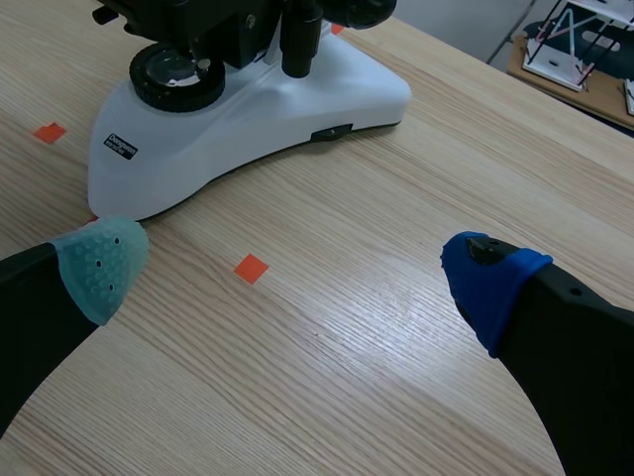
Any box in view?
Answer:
No.
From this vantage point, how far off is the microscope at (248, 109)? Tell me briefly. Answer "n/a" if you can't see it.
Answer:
I'd say 11.3 inches.
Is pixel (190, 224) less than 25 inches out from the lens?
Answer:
Yes.
